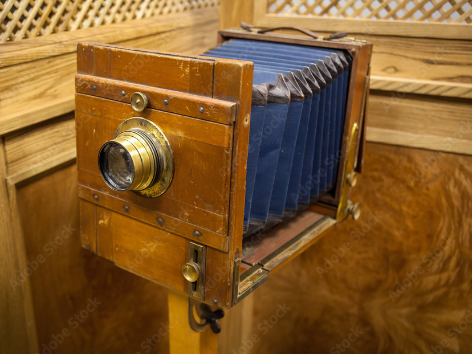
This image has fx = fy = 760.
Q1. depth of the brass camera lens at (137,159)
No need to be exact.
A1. 97 cm

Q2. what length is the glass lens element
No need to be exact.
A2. 6 cm

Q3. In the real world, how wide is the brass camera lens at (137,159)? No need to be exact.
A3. 10 cm

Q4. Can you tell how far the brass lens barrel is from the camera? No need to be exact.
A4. 97 cm

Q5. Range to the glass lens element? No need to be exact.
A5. 101 cm

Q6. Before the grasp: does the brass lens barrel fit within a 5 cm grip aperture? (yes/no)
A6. no

